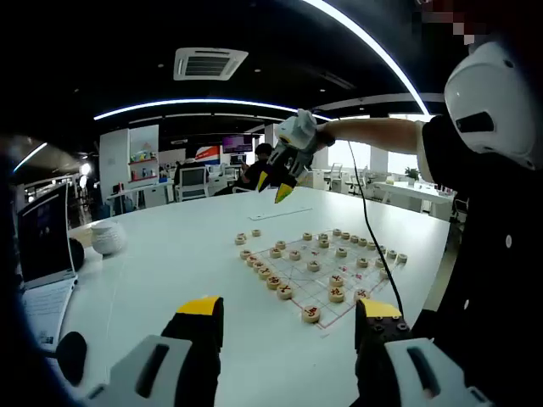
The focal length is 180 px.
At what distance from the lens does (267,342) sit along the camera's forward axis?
185 millimetres

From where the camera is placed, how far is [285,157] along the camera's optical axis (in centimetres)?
39.5

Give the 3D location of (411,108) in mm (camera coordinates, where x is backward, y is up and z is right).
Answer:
(-2900, 2697, 3090)

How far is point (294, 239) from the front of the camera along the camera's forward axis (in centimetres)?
49.1

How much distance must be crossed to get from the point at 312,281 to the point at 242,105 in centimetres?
519.5

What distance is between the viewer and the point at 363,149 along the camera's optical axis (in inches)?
172.93

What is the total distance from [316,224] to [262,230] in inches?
7.27

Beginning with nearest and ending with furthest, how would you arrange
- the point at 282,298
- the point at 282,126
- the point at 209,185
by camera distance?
the point at 282,298, the point at 282,126, the point at 209,185

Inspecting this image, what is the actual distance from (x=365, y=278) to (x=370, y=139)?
0.289 metres

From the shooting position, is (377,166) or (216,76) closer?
(216,76)

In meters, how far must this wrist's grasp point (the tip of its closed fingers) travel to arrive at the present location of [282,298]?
0.161

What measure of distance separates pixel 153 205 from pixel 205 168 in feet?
4.079

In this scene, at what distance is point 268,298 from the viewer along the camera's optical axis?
26.7 cm

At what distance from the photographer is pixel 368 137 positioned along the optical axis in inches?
12.81

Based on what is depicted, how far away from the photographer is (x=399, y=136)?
0.275 m

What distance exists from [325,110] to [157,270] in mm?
5479

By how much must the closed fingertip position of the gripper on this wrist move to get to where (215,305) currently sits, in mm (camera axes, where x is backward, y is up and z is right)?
(32, -2, -39)

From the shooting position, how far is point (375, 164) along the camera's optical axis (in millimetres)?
4242

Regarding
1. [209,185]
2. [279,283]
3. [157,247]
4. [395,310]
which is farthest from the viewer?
[209,185]

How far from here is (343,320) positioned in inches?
8.59

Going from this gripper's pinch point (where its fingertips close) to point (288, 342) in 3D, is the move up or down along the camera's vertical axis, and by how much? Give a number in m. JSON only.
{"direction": "down", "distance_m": 0.106}

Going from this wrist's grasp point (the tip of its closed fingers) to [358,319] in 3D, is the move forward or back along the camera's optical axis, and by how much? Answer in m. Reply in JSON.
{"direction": "back", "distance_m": 0.033}

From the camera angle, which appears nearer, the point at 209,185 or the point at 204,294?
the point at 204,294

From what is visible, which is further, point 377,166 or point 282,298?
point 377,166

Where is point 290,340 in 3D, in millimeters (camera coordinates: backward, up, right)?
(-190, -156, 8)

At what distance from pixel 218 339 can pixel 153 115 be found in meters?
5.443

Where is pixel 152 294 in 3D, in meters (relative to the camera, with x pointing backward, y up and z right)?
(-0.239, -0.140, -0.243)
